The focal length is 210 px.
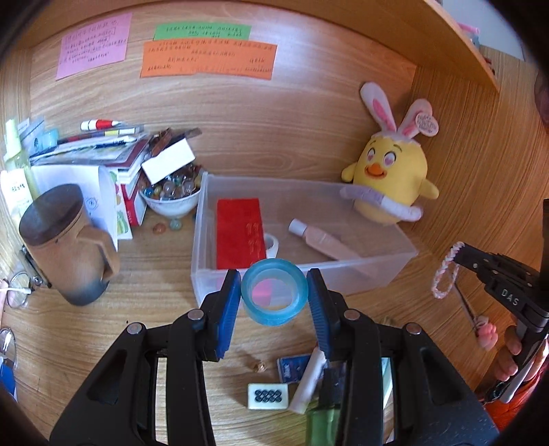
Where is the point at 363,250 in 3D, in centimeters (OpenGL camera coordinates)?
(14.4, -4.7, -31.7)

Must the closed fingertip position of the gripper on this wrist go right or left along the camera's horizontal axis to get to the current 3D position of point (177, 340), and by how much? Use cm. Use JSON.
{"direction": "left", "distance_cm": 3.3}

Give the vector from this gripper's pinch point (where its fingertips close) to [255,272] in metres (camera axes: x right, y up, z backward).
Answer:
(-0.011, 0.006, 0.011)

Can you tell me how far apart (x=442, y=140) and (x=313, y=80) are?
27.5 cm

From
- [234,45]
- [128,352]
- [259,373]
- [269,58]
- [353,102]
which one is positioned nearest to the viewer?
[128,352]

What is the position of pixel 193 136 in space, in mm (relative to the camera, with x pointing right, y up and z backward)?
(-129, 136, -297)

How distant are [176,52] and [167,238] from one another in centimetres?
27.9

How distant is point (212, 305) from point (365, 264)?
6.43 inches

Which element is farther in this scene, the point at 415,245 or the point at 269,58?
the point at 415,245

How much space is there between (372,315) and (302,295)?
0.561ft

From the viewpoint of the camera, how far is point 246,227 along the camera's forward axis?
24.5cm

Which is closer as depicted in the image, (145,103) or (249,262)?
(249,262)

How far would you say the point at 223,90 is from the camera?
27.4 centimetres

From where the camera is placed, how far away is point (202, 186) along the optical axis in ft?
0.797

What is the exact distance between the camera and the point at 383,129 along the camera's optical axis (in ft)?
1.187

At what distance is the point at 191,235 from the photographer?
28.3 cm

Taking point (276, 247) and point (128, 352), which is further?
point (276, 247)

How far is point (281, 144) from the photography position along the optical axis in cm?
36.3

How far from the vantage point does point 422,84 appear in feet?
0.971

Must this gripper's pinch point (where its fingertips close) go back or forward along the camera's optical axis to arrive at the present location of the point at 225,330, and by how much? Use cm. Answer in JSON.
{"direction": "back", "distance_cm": 5.6}

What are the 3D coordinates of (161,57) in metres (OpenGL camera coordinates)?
(-0.166, 0.242, -0.206)

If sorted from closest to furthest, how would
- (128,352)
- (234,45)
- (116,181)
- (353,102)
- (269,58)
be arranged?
(128,352)
(116,181)
(234,45)
(269,58)
(353,102)

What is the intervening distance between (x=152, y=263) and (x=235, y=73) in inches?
11.70

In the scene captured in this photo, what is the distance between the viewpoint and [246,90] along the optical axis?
285 millimetres

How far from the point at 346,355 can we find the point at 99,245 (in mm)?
197

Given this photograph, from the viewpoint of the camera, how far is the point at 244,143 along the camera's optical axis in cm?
34.2

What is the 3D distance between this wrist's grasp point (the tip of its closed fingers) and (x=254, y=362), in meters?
0.107
